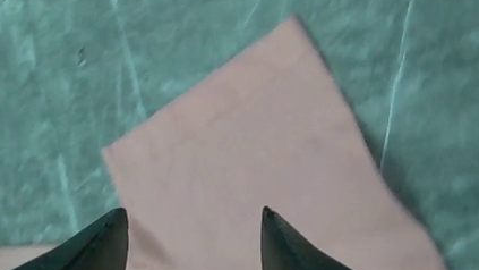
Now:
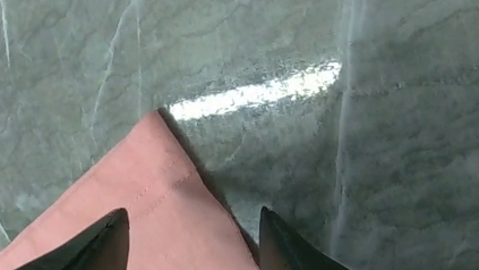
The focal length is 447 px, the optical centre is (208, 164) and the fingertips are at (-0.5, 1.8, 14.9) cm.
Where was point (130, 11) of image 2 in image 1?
out of view
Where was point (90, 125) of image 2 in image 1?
[241, 28]
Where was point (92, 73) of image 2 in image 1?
out of view
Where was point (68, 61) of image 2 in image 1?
out of view
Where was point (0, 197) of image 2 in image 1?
[148, 85]
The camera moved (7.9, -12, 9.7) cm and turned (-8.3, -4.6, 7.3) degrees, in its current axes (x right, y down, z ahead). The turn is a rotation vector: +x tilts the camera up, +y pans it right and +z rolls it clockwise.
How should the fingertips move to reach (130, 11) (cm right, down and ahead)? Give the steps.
Same point in image 1: out of view, so can't triangulate
Depth by eye ≈ 15.6 cm
Right of the camera = (x - centre x) * depth / focal length = (130 - 208) * 15.6 / 447 = -2.7 cm
Down from the camera = (y - centre y) * depth / focal length = (11 - 164) * 15.6 / 447 = -5.3 cm
Offset = (right, down, depth) - fingertips = (-2.7, -5.3, 15.6) - (-0.5, 1.8, 14.9) = (-2.2, -7.1, 0.7) cm
Between the fingers? no
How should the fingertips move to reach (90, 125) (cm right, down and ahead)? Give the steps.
Same point in image 1: (241, 28)
Lens distortion: small
Without the rotation = (241, 28) rotated by (8.3, 4.6, -7.3) degrees = (257, -54)
Shift in y = -54 - 125 = -179 px
Pixels from centre = -54 - 164 = -218 px
Depth = (focal length * move down - pixels from centre * move ahead) / shift = (447 * (-12) - (-218) * 9.7) / (-179) = (-5364 - (-2114.6)) / (-179) = -3249.4 / (-179) = 18.2 cm
Right of the camera = (x - centre x) * depth / focal length = (90 - 208) * 18.2 / 447 = -4.8 cm
Down from the camera = (y - centre y) * depth / focal length = (125 - 164) * 18.2 / 447 = -1.6 cm
Offset = (right, down, depth) - fingertips = (-4.8, -1.6, 18.2) - (-0.5, 1.8, 14.9) = (-4.3, -3.4, 3.3) cm
Between the fingers? no
